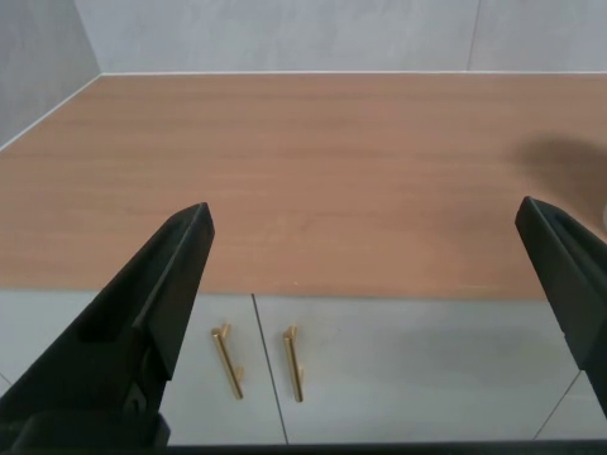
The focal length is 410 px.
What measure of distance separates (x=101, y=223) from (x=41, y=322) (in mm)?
139

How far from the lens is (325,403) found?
2.006 feet

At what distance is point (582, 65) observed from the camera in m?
0.796

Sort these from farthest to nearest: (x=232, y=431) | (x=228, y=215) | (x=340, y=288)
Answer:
(x=232, y=431)
(x=228, y=215)
(x=340, y=288)

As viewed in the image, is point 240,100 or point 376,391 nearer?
point 376,391

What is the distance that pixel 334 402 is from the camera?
1.985 feet

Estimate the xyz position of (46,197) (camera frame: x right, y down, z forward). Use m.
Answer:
(-0.330, -0.038, 0.548)

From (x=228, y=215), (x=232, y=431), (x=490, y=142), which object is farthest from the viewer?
(x=232, y=431)

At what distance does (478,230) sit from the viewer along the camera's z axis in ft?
1.470

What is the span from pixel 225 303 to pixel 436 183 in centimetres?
30.4

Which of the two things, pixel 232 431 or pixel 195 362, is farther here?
pixel 232 431

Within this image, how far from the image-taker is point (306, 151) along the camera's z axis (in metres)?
0.608

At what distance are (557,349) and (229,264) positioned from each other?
1.287 ft

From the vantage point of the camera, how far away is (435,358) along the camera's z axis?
1.597 ft

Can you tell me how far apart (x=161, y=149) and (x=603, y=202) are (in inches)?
24.07

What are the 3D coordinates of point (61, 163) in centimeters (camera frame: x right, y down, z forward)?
(-34.8, -9.2, 61.4)

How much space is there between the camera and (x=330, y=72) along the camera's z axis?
0.868m

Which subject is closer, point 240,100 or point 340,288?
point 340,288

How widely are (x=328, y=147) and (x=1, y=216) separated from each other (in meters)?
0.429

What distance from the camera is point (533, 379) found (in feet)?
1.673

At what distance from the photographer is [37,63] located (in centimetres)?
74.5

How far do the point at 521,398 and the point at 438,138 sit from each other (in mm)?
403

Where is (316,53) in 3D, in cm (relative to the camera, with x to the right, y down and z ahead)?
(2.9, -35.9, 84.4)
